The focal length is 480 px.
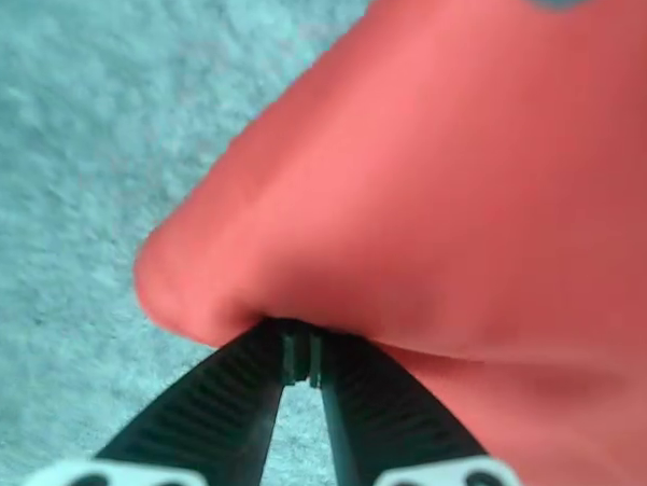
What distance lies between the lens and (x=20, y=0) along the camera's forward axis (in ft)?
0.290

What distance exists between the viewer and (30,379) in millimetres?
167

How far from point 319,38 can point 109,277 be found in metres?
0.085

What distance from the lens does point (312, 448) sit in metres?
0.178

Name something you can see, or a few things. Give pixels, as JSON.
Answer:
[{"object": "red shirt", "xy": [469, 197]}]

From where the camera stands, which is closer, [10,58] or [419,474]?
[419,474]

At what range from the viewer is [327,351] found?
4.50 inches

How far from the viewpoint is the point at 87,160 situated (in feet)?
0.358

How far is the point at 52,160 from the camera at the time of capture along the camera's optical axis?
11.0 cm

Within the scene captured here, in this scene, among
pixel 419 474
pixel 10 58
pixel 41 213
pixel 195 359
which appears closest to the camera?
pixel 419 474

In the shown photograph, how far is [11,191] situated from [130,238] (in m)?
0.029

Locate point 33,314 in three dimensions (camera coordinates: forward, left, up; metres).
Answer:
(0.145, 0.084, -0.021)

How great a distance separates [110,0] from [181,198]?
41 millimetres

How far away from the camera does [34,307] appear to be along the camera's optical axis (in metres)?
0.143

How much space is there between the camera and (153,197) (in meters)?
0.114

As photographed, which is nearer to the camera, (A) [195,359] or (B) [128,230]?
(B) [128,230]

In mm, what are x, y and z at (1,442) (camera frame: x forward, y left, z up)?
(196, 128, -79)
